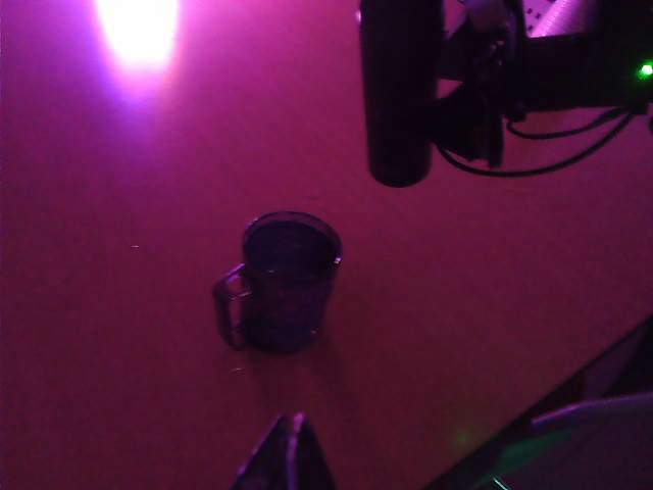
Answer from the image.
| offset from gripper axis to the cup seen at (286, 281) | left 2.9 cm and down 10.7 cm |
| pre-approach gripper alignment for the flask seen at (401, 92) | right 5.9 cm and up 0.7 cm |
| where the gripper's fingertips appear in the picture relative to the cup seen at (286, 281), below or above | below |
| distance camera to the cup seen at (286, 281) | 33.7 cm |
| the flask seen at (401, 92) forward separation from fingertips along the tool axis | 32.1 cm |
